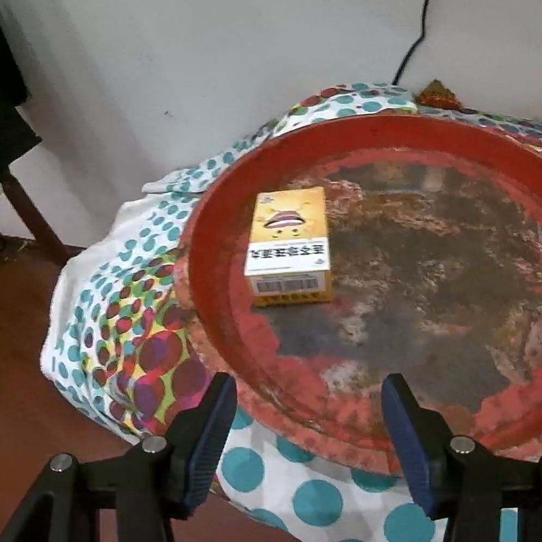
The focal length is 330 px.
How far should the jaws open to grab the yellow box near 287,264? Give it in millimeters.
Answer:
50mm.
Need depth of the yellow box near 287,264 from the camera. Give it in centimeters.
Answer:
19.4cm.
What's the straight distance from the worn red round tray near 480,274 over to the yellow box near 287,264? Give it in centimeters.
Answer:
13.2cm.
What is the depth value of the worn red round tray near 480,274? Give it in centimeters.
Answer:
20.9cm.
